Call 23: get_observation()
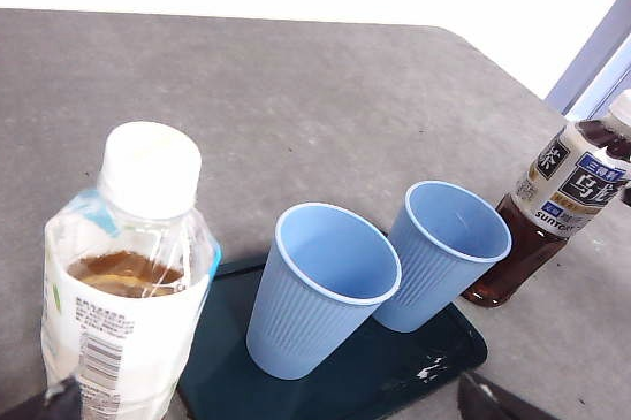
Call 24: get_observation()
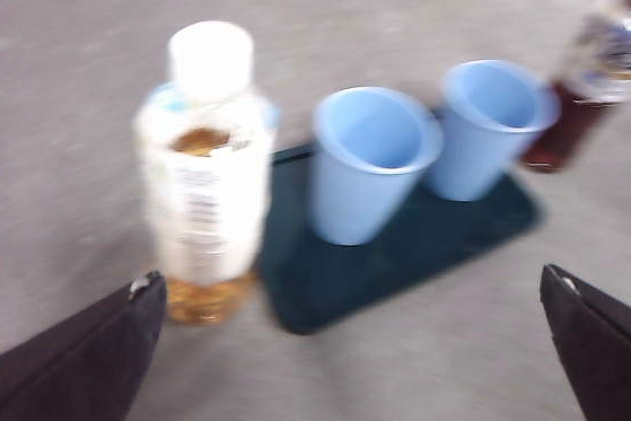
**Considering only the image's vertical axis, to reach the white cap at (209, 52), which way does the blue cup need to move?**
up

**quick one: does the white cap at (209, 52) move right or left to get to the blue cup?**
right

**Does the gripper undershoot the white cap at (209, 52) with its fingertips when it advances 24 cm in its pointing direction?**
nope

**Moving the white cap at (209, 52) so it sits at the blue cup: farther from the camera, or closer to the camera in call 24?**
farther

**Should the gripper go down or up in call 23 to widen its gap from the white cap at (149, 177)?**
down

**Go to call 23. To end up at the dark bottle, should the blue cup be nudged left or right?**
right

